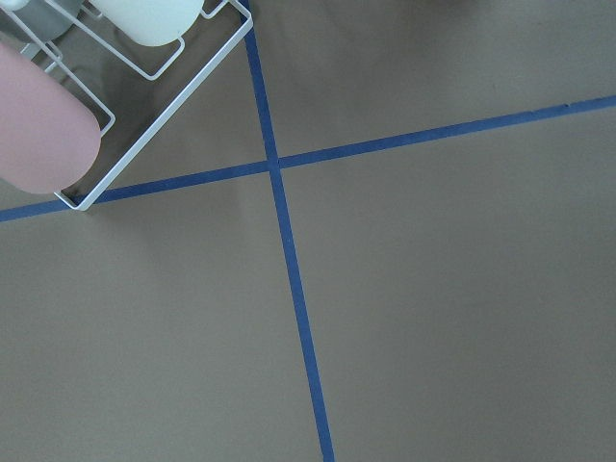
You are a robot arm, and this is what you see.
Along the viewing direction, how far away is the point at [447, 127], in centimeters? 39.9 centimeters.
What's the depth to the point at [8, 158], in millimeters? 291 millimeters.
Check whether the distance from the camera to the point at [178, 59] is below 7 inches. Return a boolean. False
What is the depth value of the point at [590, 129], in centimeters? 39.8 centimeters.
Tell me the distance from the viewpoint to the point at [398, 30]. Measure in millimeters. 404 millimeters.
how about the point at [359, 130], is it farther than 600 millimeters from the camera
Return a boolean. False
